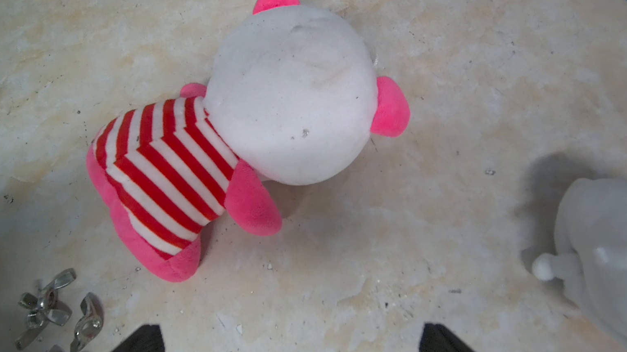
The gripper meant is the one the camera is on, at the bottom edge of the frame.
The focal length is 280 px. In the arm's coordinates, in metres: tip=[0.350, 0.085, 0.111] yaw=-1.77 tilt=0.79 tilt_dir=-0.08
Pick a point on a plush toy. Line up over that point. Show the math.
Plush toy: pixel (294, 104)
Where the gripper would land: (299, 312)
Offset right in the image: about 0.003 m
Offset up in the image: about 0.102 m
Image right, in the arm's axes = (cos(yaw), sin(yaw)) = (cos(-1.77), sin(-1.77)) = (-0.198, -0.980)
Image up, in the arm's axes = (-sin(yaw), cos(yaw)) = (0.980, -0.198)
Move = offset right * image right + offset up * image up = 0.003 * (-0.198, -0.980) + 0.102 * (0.980, -0.198) = (0.099, -0.023) m
Goal = tip + move = (0.350, 0.085) + (0.099, -0.023) = (0.449, 0.062) m
Distance to move = sqrt(0.099^2 + (-0.023)^2) = 0.102 m
Lined up already (within 0.02 m)? 0.102 >= 0.02, so no
